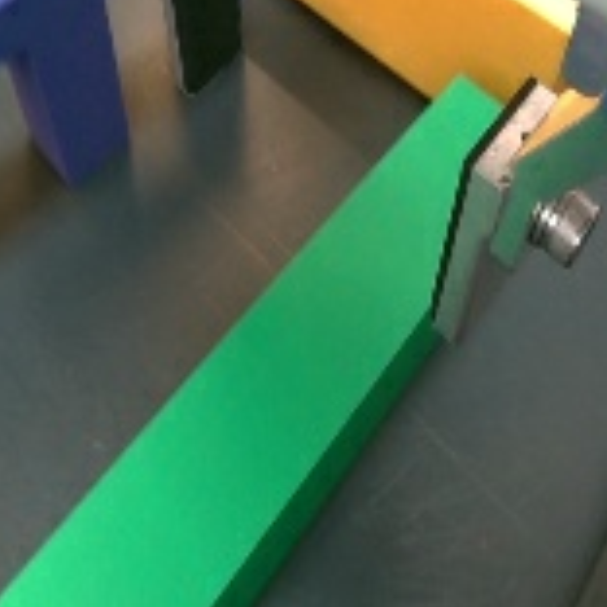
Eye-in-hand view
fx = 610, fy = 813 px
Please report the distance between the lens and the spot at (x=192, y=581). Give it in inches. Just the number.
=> 5.6
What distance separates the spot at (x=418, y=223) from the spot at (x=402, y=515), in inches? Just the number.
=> 2.7
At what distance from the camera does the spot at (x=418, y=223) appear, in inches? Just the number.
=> 7.4
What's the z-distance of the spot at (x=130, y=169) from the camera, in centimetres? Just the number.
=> 24.0
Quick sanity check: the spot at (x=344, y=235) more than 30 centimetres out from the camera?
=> No.
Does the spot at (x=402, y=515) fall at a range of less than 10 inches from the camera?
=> Yes.
